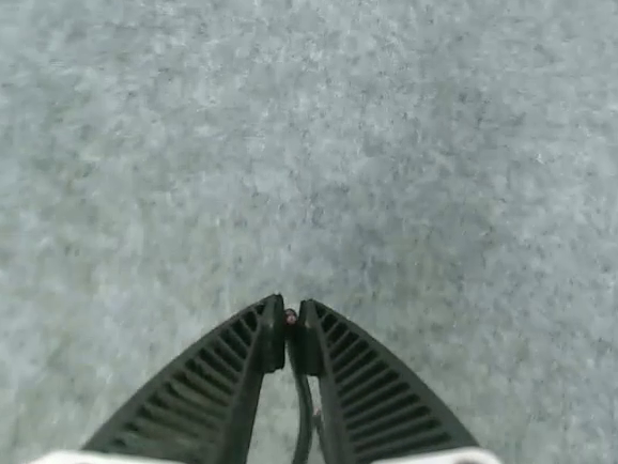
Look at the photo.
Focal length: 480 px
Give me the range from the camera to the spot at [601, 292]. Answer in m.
0.235 meters
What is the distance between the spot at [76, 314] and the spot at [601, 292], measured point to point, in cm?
24.0 centimeters
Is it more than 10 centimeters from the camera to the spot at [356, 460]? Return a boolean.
False
